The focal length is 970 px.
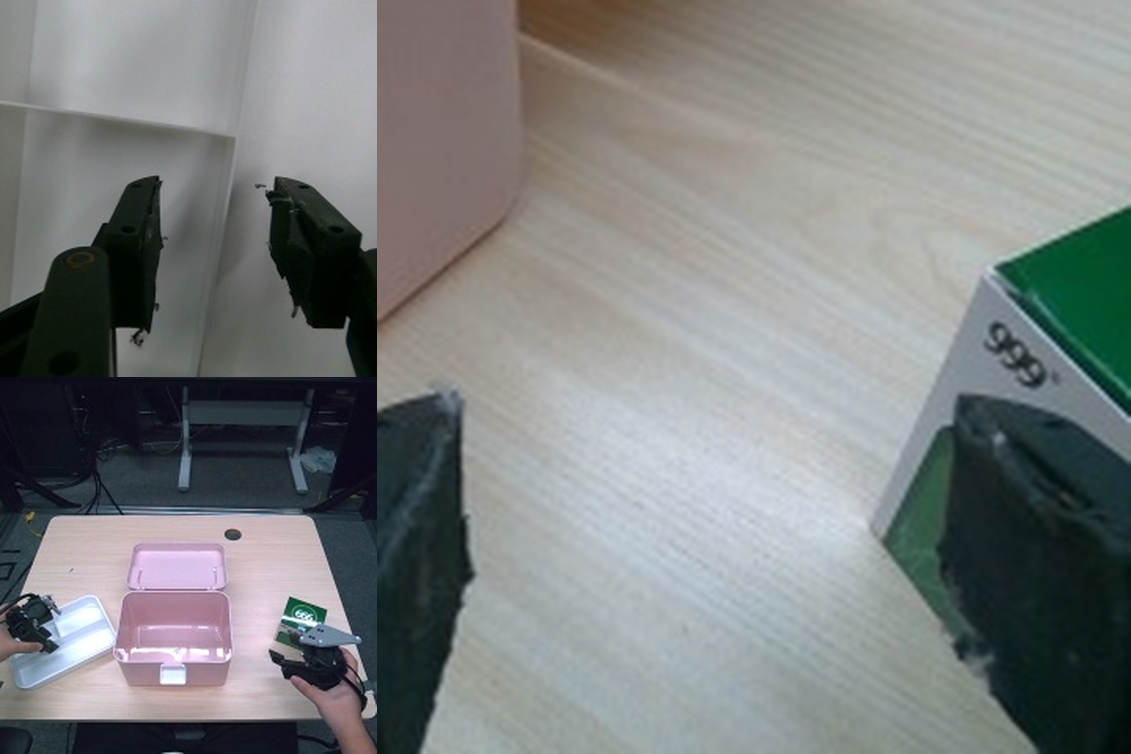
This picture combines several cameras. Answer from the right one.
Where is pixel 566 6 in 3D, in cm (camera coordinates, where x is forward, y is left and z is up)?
(30.2, 6.0, 11.7)

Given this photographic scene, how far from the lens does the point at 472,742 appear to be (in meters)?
0.163

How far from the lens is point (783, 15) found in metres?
0.311

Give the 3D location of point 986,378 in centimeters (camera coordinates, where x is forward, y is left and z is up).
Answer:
(15.3, -3.5, 0.0)

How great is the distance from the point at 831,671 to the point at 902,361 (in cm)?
7.8

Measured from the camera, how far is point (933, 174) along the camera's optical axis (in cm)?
27.1

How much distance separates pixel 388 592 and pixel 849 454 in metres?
0.149

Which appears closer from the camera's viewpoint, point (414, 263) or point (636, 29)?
point (414, 263)

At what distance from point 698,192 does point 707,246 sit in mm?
19

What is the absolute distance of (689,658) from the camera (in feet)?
0.586

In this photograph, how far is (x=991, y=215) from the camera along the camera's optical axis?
264 millimetres

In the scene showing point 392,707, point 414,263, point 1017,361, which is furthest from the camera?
point 414,263

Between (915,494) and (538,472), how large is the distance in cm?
7.6

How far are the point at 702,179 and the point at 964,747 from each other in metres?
0.153

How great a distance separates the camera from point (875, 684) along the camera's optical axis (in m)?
0.181

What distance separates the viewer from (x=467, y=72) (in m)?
0.196

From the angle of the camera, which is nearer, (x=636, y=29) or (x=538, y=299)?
(x=538, y=299)

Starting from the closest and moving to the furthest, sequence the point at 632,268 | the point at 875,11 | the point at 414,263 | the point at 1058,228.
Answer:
the point at 414,263
the point at 632,268
the point at 1058,228
the point at 875,11

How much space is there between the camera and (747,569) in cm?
19.2

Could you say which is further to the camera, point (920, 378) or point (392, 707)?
point (920, 378)

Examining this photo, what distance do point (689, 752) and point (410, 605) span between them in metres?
0.105

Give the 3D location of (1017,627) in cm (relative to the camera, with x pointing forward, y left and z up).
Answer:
(9.0, -2.3, -2.3)

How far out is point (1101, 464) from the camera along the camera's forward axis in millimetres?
90
